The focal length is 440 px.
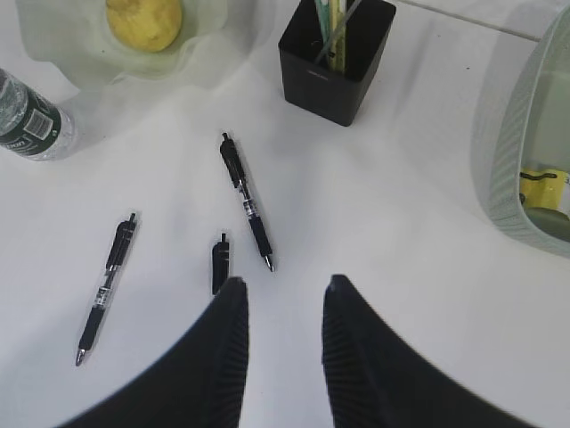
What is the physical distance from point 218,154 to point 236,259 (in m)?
0.109

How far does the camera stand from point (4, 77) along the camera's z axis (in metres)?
0.357

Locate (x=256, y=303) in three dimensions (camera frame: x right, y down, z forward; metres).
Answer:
(-0.029, 0.101, 0.414)

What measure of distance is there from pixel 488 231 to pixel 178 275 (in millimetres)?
297

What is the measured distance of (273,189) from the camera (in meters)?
0.436

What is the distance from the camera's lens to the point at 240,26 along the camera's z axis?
477mm

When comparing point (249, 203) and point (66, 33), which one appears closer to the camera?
point (249, 203)

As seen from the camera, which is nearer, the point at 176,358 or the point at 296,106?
the point at 176,358

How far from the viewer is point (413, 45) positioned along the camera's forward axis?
1.502ft

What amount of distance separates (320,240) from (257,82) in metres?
0.178

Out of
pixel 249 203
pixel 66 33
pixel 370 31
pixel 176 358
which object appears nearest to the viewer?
pixel 176 358

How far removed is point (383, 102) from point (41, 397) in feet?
1.425

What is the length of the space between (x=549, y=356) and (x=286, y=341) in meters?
0.232

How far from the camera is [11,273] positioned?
1.431 feet

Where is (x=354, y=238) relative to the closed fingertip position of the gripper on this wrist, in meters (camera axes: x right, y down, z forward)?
(0.066, 0.014, 0.299)

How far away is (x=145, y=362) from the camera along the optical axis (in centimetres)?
41.0

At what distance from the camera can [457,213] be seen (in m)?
0.419

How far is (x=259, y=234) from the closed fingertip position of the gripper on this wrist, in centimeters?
29.9

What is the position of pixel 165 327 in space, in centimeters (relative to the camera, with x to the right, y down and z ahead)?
(-11.5, 12.3, 41.5)

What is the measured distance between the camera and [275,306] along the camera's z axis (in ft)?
1.352

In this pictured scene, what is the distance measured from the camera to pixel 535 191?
16.00 inches

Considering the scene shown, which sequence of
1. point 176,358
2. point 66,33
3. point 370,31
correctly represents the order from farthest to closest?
point 66,33 → point 370,31 → point 176,358

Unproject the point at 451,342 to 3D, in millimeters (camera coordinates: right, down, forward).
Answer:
(148, 131, 395)

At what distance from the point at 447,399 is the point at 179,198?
1.306 ft

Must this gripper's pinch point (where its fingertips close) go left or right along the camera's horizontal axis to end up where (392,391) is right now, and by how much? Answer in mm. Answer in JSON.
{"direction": "right", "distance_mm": 17}

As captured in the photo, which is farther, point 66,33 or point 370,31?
point 66,33

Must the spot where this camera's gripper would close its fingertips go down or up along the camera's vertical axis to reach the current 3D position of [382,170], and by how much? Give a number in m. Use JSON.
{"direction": "up", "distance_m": 0.051}
